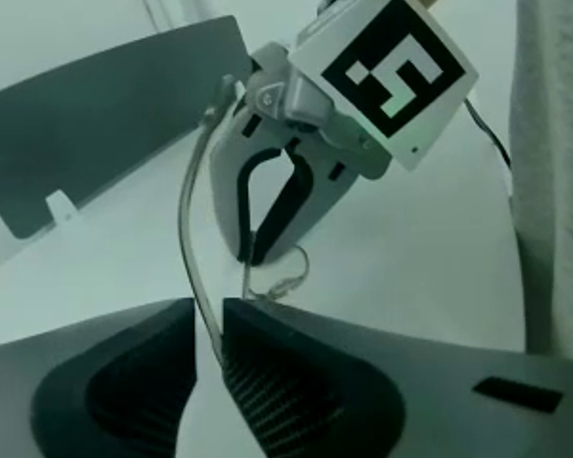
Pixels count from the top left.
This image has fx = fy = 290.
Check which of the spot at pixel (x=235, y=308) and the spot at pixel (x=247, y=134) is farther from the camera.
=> The spot at pixel (x=247, y=134)
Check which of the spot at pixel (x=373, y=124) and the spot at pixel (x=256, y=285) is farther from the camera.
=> The spot at pixel (x=256, y=285)
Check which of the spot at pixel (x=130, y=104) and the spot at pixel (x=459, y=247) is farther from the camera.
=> The spot at pixel (x=130, y=104)
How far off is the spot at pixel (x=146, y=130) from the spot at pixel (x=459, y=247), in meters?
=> ~0.570 meters
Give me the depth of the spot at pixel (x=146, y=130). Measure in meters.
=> ~0.532 meters
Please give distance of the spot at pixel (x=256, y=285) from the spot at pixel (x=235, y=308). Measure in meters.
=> ~0.126 meters
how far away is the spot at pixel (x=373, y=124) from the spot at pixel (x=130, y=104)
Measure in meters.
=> ~0.528 meters
